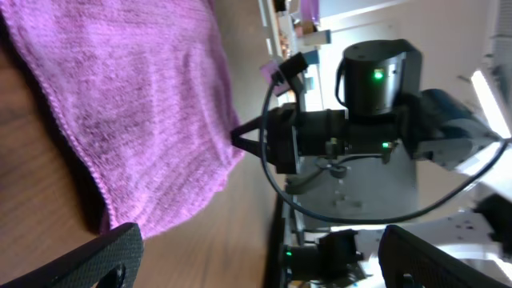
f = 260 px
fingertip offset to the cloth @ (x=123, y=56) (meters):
left by 0.091, up by 0.048, forward by 0.114
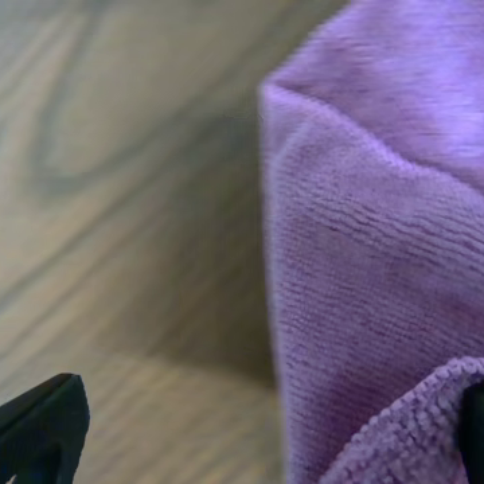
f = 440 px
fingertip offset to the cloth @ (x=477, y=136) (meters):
right by 0.055, up by 0.047, forward by 0.042
